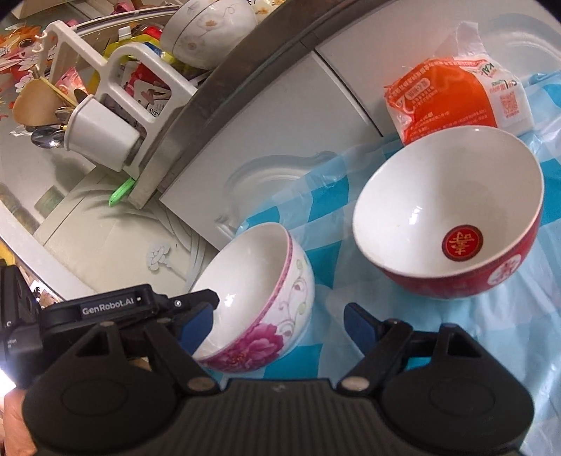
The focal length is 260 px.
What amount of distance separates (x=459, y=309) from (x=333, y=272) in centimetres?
10.9

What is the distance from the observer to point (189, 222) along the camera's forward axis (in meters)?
0.492

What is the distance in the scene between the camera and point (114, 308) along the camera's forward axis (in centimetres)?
12.9

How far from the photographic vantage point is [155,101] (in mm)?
309

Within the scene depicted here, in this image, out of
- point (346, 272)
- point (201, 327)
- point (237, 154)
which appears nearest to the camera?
point (201, 327)

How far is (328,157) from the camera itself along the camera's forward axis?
310 mm

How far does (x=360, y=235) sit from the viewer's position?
5.28 inches

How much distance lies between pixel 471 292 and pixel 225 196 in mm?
380

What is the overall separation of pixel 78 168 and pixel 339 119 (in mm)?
531

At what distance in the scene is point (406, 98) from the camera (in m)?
0.171

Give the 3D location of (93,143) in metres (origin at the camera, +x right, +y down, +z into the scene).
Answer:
(-0.294, -0.162, 0.317)

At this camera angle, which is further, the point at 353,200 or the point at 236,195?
the point at 236,195

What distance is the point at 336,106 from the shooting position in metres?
0.257

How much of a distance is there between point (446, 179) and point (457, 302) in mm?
77

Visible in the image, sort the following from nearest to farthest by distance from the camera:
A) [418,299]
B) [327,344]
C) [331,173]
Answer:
[418,299] → [327,344] → [331,173]

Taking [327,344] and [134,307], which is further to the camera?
[327,344]

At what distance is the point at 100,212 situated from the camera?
45.3cm

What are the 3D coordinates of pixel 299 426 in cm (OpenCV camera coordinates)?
(0.4, 3.6, 4.3)

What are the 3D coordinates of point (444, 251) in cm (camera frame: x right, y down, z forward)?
(10.1, 0.4, 13.8)

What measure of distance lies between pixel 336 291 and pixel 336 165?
0.559 feet

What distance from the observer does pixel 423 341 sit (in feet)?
0.250

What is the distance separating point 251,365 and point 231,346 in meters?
0.025

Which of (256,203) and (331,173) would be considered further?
(256,203)
